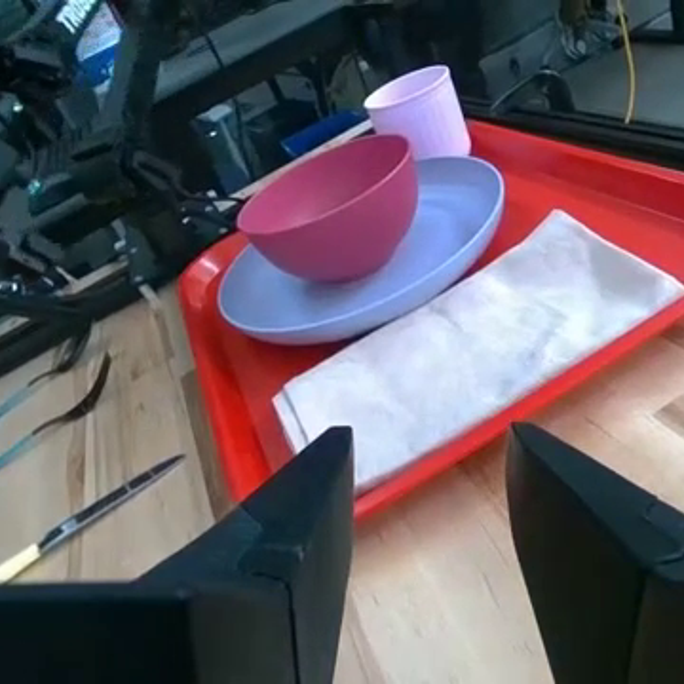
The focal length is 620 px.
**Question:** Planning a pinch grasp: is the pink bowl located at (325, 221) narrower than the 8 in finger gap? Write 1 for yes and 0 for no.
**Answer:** 1

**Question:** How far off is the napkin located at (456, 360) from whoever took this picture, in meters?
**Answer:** ~0.369 m

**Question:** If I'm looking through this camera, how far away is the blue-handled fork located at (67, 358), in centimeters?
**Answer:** ~63.0 cm

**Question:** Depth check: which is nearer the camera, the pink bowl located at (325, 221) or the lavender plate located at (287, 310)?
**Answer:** the pink bowl

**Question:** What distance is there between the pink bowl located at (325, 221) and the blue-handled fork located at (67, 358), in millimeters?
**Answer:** ~363 mm

